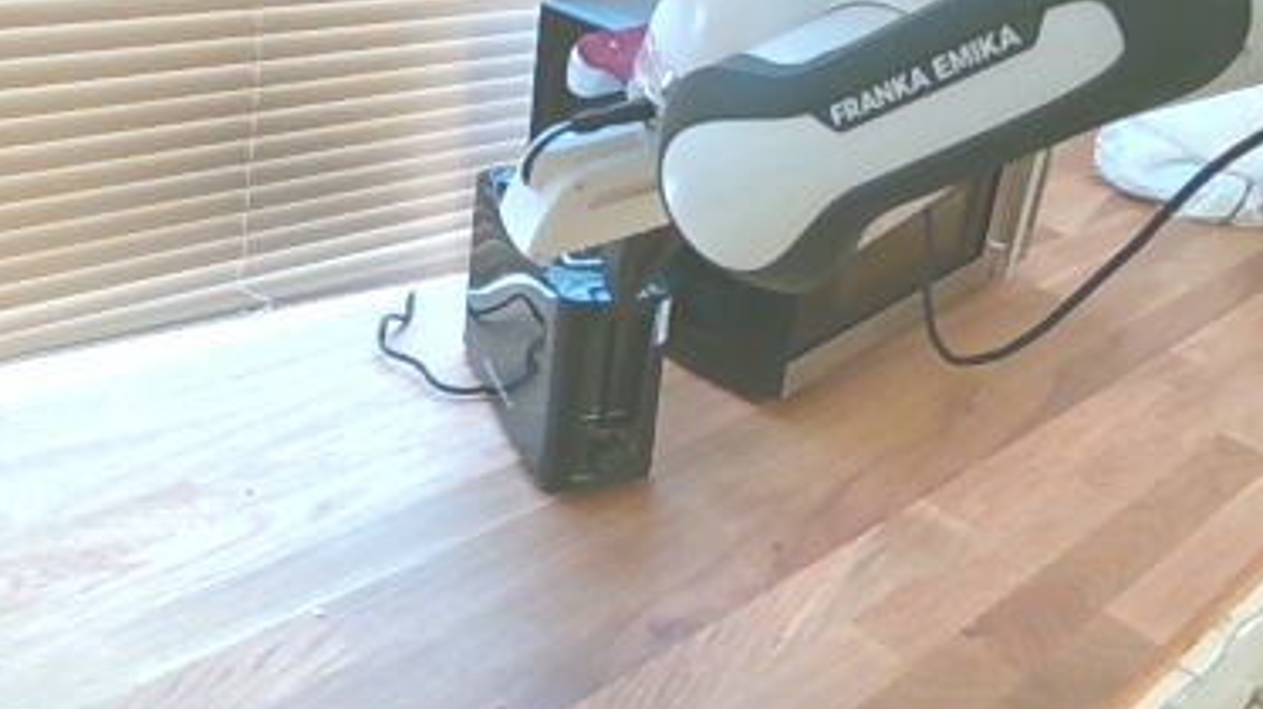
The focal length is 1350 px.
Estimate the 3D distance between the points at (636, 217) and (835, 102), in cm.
25.7
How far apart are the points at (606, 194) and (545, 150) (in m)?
0.051
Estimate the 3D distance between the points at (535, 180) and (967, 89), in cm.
28.0
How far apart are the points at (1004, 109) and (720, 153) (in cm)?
11.9
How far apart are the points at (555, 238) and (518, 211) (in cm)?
2.3
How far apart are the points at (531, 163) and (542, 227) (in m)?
0.039
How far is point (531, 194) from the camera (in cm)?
67.7
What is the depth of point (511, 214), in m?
0.696
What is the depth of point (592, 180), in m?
0.668
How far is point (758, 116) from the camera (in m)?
0.508
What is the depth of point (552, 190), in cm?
66.5
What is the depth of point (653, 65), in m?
0.656
